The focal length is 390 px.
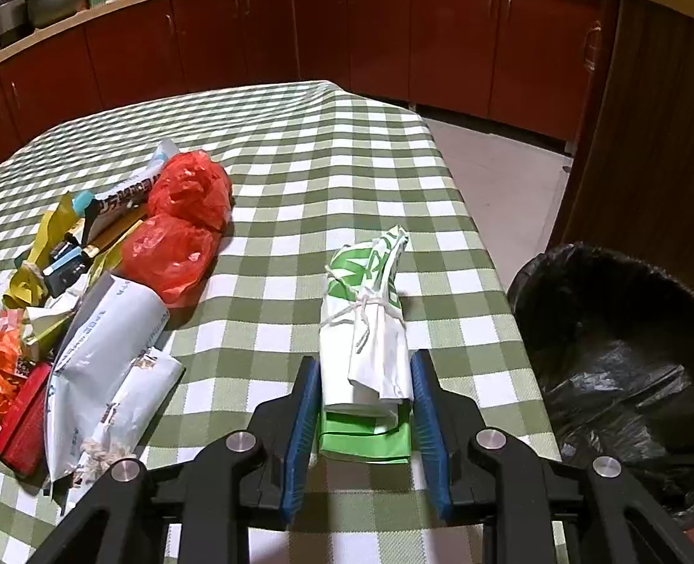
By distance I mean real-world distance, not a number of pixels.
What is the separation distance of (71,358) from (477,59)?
1695 millimetres

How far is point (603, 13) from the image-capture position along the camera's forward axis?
33.7 centimetres

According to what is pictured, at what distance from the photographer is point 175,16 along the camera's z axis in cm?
113.8

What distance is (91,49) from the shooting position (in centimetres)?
93.2

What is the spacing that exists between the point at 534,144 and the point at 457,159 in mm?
428

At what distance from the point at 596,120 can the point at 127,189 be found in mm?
553

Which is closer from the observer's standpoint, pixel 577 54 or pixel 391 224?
pixel 391 224

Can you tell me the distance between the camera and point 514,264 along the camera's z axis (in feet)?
3.398

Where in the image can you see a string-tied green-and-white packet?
[368,345]

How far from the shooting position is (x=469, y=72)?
142.7 cm

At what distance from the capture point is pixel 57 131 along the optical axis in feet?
1.561

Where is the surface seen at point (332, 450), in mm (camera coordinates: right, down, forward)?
(-4, 47, 103)

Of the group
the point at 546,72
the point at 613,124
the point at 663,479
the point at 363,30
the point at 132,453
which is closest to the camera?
the point at 132,453

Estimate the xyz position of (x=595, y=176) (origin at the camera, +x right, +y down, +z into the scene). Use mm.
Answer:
(363, -154, 472)

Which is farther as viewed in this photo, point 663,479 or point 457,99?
point 457,99

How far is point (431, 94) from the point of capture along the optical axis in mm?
1601

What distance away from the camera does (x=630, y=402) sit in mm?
258

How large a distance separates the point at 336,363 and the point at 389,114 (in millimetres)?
268
